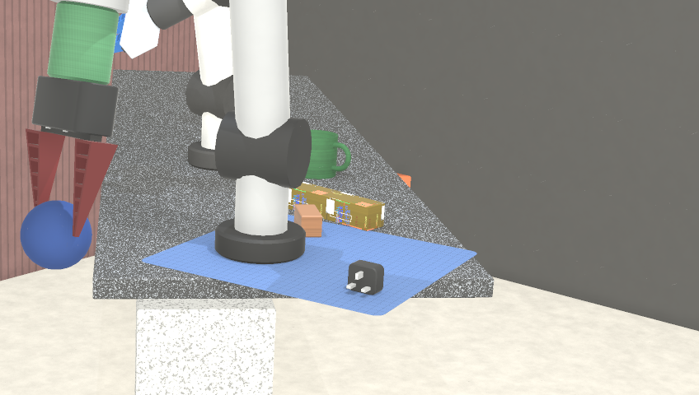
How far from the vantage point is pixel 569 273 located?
4490 mm

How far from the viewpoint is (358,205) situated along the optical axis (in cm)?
183.8

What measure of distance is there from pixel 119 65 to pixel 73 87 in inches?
139.01

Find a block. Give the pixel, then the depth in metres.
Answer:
[308,220], 1.777 metres

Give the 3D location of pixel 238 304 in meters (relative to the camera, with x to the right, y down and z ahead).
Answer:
(-0.289, 0.280, 3.056)

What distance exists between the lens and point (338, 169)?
2158mm

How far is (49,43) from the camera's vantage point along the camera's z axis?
4270 mm

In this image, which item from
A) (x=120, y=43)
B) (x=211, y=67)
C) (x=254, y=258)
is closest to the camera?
(x=254, y=258)

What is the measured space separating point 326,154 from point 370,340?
6.173ft

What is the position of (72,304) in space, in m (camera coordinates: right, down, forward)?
(-0.972, 0.374, 4.108)

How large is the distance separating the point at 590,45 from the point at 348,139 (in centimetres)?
201.3

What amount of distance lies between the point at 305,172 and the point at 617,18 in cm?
278.9

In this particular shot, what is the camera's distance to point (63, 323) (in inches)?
154.36

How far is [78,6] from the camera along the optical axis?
1.119 meters

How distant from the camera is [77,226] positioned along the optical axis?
1128 mm

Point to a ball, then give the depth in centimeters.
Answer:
(53, 235), 112.6 centimeters

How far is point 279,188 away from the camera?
5.407 ft

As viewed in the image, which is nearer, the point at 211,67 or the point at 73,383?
the point at 211,67

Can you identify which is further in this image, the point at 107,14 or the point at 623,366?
the point at 623,366
